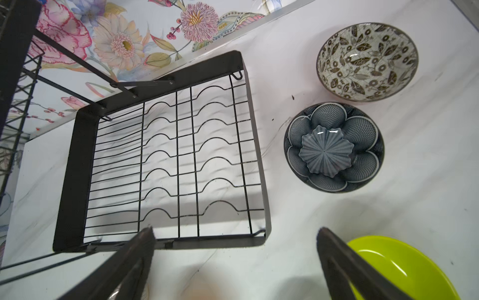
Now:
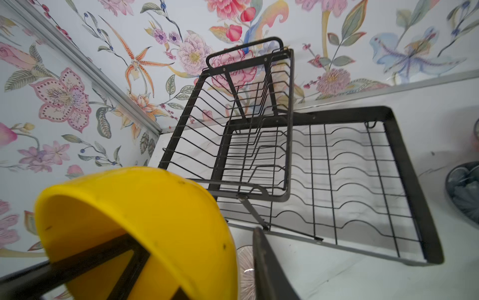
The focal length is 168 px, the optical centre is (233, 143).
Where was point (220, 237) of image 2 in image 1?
moved
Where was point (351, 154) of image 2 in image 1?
[214, 120]
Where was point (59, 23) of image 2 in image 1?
out of view
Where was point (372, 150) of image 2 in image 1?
[234, 111]
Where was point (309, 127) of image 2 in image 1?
[176, 94]
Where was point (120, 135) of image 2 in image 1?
out of view
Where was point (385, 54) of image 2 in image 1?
out of view
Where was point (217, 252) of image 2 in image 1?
moved
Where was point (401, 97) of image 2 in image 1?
[272, 29]
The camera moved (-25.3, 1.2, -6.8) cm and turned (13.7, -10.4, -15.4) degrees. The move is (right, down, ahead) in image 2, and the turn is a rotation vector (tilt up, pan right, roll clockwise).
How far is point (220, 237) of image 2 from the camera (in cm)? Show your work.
Match in image 1: it moved, so can't triangulate
Depth ≈ 7.5 cm
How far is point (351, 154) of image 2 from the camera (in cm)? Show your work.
Match in image 1: (214, 120)
Lens distortion: small
Without the rotation = (214, 120) rotated by (-13.7, 10.4, 15.4) degrees = (246, 160)
Parallax in x = 246 - 351 = -105 px
Pixels from centre = 246 - 233 = 13 px
Depth = (focal length · move right - pixels from centre · move ahead) / parallax = (168 · (-25.3) - 13 · (-6.8)) / (-105) = (-4250.4 - (-88.4)) / (-105) = -4162 / (-105) = 39.6 cm
